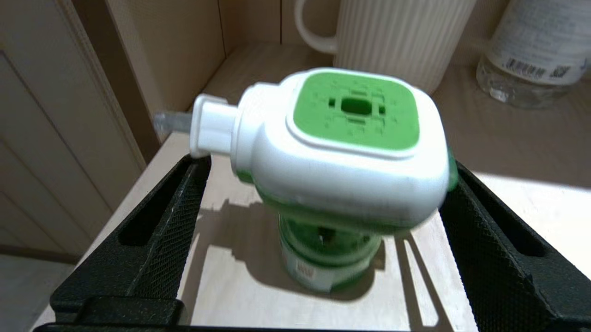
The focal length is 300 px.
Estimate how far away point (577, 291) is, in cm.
6.5
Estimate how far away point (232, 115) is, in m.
0.09
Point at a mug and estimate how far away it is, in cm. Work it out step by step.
Position in the image: (395, 40)
Edges: (310, 46), (455, 46)
Span in pixels = 455 − 310 = 145 px
Actual span ≈ 10.4 cm
Depth = focal length × actual span / span in pixels = 300 × 10.4 / 145 = 21.5 cm
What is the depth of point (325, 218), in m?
0.08
